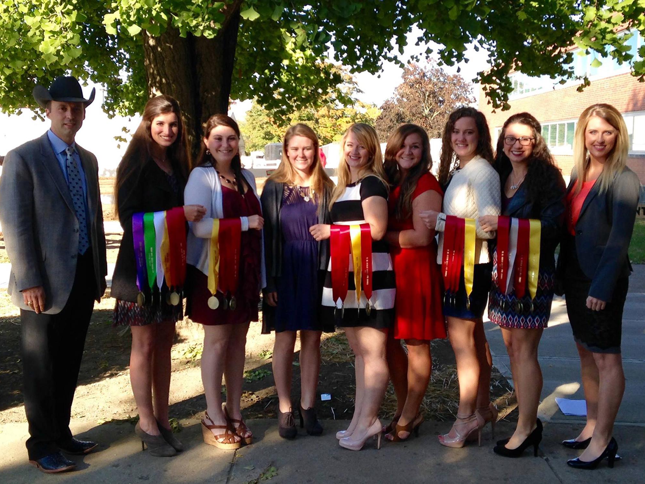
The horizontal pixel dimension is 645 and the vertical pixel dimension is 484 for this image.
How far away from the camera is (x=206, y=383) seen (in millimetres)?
4030

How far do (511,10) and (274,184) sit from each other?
10.3 ft

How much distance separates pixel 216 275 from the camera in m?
3.92

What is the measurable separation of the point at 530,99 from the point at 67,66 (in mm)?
26900

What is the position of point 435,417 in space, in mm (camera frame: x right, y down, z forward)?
(781, 1206, 4681)

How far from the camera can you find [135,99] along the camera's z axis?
8.90m

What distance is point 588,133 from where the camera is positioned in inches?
148

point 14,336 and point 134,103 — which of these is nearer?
point 14,336

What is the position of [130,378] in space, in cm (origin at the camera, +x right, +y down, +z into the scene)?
(-113, 81, 400)

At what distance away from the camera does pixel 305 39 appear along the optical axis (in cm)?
512

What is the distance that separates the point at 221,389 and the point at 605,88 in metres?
22.1

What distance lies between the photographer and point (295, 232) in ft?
13.6

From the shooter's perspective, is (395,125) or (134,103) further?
(395,125)

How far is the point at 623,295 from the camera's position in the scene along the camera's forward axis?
3.73 metres

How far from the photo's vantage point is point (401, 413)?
4.29m

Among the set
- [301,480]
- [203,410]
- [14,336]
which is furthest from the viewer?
[14,336]

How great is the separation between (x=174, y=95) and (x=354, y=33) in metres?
1.85

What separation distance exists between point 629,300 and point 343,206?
5667 millimetres

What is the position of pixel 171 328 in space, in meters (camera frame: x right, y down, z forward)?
(-0.91, 0.52, 4.06)

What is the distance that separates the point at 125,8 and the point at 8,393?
9.88 ft

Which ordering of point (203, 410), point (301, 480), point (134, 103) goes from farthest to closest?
1. point (134, 103)
2. point (203, 410)
3. point (301, 480)

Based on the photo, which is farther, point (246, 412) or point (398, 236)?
point (246, 412)

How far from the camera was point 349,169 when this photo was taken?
410 cm
